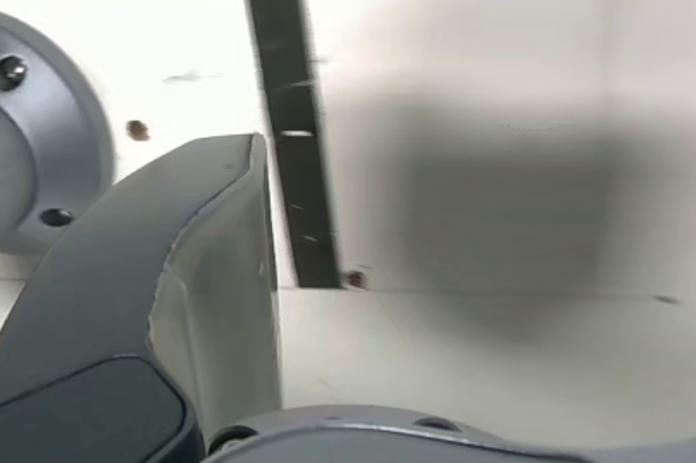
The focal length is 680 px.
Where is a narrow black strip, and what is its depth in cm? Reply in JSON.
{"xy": [288, 100], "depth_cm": 23.8}
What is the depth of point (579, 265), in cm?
24.1
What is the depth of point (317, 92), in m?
0.234
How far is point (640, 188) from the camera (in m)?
0.222
